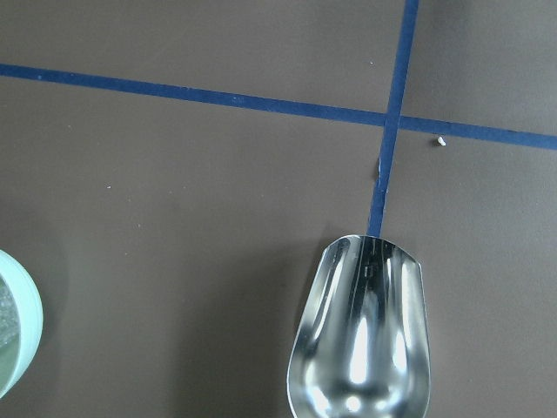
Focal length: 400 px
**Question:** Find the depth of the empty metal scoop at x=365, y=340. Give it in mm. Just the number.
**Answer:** 282

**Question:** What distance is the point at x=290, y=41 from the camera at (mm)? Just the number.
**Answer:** 312

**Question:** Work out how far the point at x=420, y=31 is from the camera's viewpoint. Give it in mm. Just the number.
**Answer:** 302

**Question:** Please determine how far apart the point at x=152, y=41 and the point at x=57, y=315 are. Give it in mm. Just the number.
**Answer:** 239

